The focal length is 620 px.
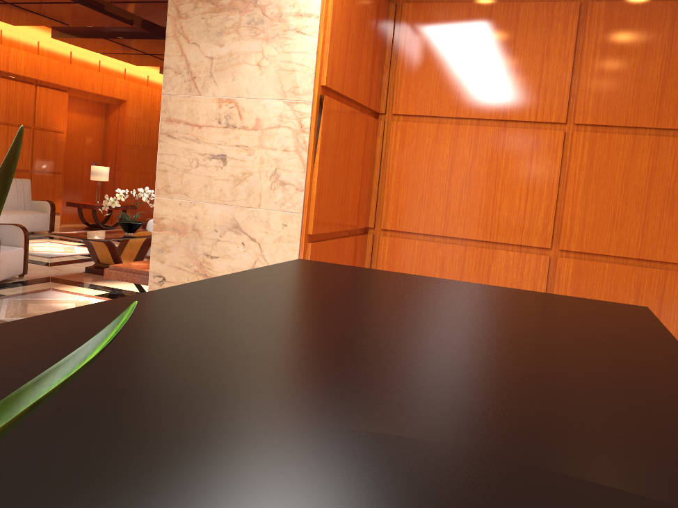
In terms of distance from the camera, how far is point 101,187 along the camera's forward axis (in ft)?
44.9

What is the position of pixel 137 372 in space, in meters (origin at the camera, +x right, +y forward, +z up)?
(-0.23, 0.70, -0.13)

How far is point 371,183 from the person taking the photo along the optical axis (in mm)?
4277

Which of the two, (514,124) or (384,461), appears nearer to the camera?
(384,461)

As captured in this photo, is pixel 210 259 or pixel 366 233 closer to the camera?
pixel 210 259

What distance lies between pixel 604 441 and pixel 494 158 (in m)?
3.57

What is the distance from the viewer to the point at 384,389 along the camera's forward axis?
0.72 metres

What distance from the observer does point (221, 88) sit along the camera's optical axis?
3.40 metres

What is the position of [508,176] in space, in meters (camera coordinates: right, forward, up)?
(1.11, 4.00, 0.50)

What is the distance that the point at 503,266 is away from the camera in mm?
4057

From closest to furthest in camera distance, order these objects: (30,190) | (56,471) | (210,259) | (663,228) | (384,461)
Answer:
(56,471) < (384,461) < (210,259) < (663,228) < (30,190)

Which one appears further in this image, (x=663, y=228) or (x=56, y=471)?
(x=663, y=228)

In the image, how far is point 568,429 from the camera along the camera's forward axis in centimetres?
65

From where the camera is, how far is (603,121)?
379 cm

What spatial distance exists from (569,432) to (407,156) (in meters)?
3.68

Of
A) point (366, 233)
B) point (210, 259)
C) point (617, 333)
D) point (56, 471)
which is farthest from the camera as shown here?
point (366, 233)

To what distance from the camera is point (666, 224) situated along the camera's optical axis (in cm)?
372

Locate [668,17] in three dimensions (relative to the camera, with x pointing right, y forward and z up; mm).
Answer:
(1966, 3621, 1410)

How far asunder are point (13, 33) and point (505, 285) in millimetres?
10190

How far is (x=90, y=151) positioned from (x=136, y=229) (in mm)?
6389

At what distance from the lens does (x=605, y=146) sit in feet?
12.4

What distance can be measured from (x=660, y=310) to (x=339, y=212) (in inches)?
80.9

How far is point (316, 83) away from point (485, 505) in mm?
2961
